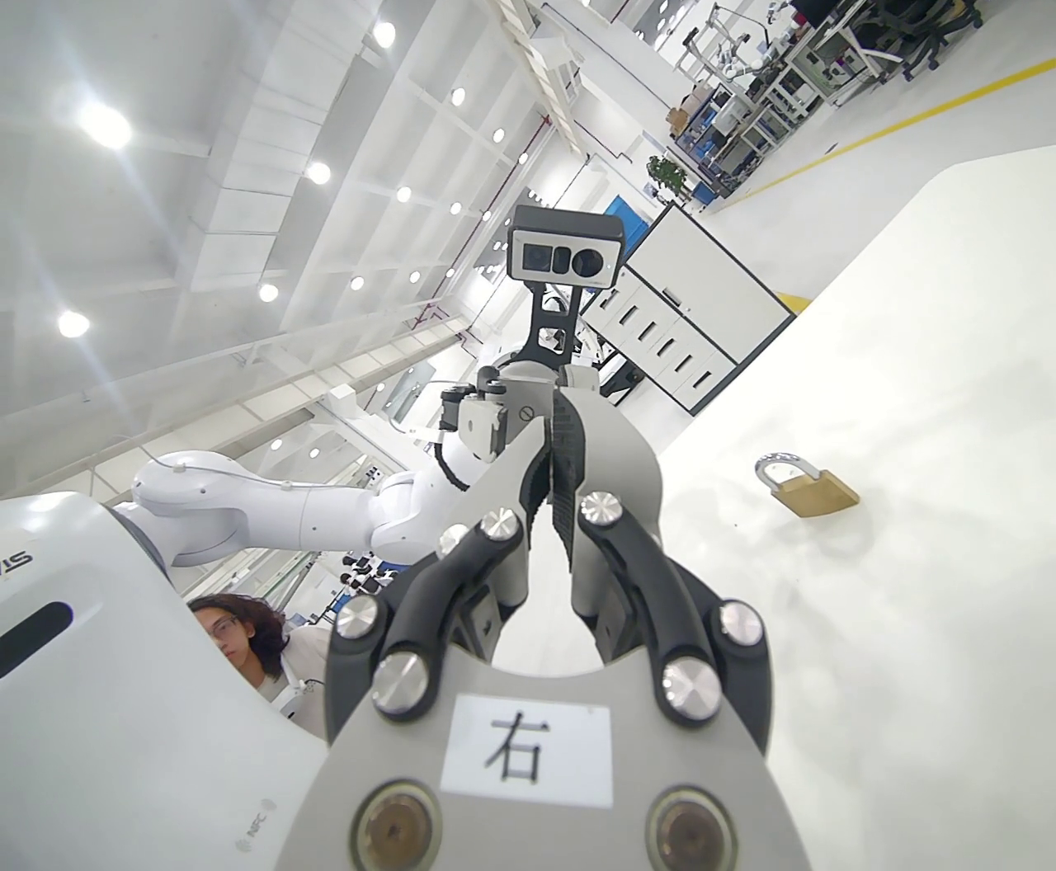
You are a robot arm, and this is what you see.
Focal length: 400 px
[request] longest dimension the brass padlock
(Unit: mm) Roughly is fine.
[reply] Best guess, 62 millimetres.
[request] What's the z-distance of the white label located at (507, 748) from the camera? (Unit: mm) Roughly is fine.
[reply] Roughly 50 millimetres.
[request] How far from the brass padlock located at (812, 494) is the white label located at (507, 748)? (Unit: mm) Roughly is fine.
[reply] I'd say 296 millimetres.
